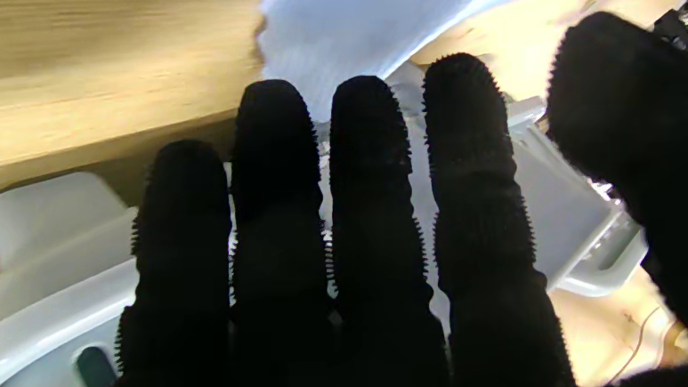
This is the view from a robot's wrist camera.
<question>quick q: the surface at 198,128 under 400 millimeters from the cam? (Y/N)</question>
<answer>Y</answer>
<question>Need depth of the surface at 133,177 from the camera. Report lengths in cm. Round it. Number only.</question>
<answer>25</answer>
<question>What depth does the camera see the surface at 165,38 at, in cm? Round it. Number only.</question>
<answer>17</answer>
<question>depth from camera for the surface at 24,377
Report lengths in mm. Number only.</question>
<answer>167</answer>
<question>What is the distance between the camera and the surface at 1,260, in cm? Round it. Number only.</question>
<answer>19</answer>
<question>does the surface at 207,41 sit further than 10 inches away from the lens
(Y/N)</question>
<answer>N</answer>
